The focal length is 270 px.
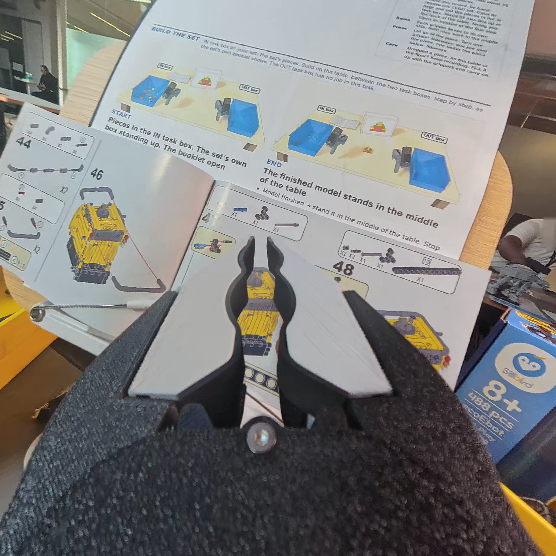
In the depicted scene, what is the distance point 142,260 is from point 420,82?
0.227 metres

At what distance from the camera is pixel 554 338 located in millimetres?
269

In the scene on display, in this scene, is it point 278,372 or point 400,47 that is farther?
point 400,47

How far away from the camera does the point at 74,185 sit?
18.7 cm

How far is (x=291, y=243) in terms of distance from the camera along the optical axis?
17.9 centimetres

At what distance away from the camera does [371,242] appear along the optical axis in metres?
0.173

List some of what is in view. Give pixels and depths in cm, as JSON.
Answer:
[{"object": "person", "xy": [524, 245], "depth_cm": 174.5}, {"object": "printed sheet", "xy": [290, 49], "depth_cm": 19.4}, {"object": "open instruction booklet", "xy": [118, 221], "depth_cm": 17.7}, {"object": "blue box", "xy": [524, 377], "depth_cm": 27.1}]

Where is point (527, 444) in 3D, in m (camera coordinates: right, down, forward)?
(0.237, 0.157, 0.277)

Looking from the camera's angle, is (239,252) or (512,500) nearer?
(239,252)

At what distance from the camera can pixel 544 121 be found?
9.909 ft

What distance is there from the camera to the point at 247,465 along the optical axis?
5.0 cm

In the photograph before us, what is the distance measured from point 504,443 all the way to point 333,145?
33.6cm

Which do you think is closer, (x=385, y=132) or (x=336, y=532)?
(x=336, y=532)

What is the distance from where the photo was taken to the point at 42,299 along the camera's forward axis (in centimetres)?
20.0

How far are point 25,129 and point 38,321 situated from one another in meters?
0.156

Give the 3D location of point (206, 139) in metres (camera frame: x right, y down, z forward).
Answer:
(-0.053, -0.103, 0.190)

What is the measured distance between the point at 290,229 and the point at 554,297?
1762mm

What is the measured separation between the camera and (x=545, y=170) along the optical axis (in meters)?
3.085
